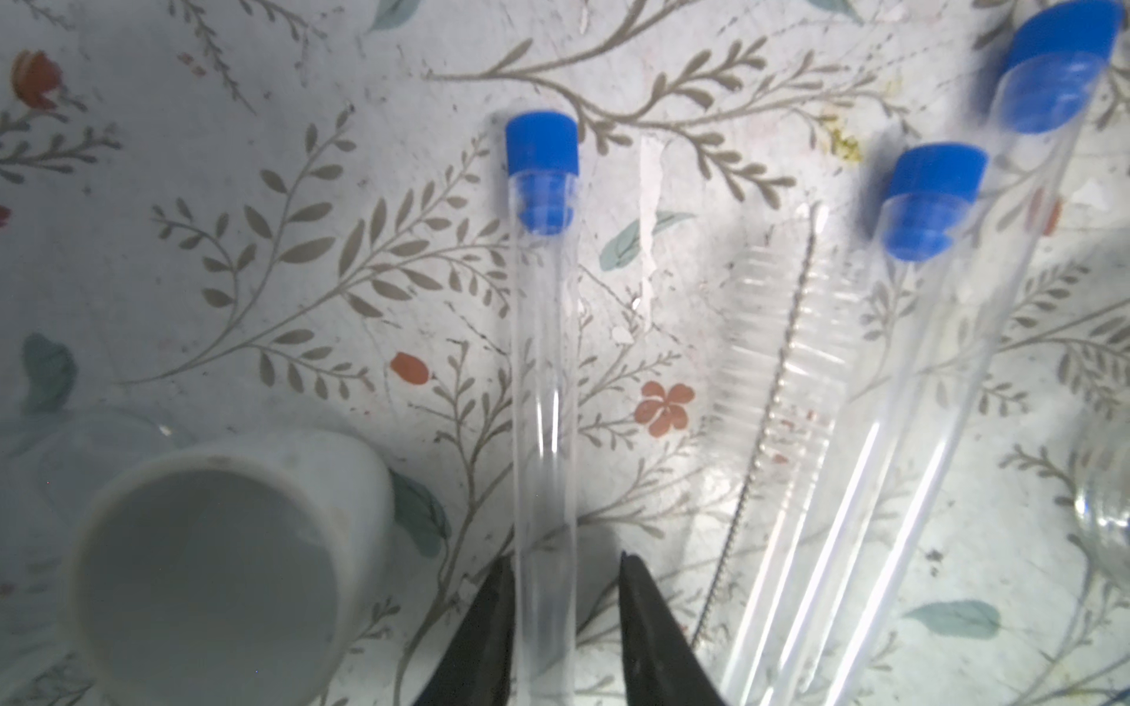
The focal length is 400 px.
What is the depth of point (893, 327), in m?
0.097
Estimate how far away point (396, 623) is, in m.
0.101
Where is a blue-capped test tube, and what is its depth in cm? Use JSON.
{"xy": [539, 562], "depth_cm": 9.6}
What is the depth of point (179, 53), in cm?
8.9
